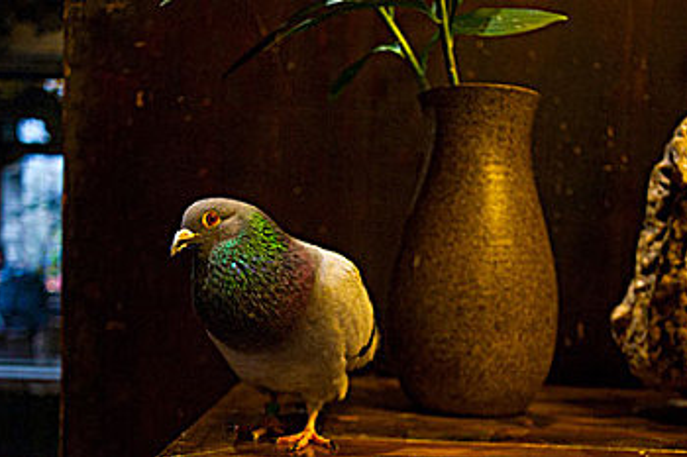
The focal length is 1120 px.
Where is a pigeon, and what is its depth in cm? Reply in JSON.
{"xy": [277, 306], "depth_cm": 94.4}
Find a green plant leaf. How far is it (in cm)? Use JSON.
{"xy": [503, 22], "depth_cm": 104.4}
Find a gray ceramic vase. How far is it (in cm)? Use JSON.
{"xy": [474, 261], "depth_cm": 102.9}
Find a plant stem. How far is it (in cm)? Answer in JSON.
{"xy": [405, 46], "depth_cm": 107.2}
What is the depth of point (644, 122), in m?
1.27
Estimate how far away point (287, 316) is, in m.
0.95
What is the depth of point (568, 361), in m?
1.30
